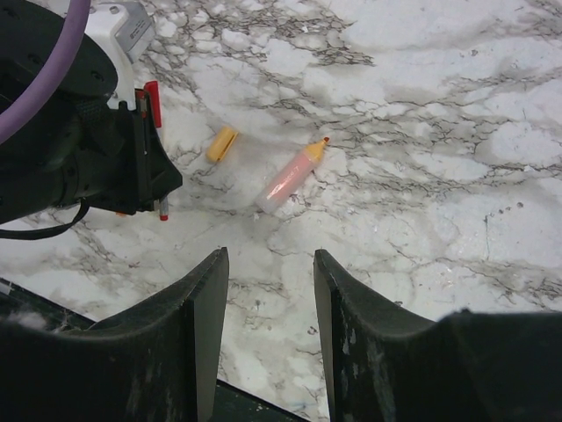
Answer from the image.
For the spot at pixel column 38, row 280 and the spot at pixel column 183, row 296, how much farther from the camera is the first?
0.318 metres
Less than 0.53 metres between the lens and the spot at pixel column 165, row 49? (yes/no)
Yes
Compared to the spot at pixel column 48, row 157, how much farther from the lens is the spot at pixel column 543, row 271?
0.155 metres
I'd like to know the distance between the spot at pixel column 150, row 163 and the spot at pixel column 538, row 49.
0.401 metres
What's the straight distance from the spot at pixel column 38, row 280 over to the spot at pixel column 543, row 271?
0.555 metres
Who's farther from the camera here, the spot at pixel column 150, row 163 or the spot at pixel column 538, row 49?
The spot at pixel column 538, row 49
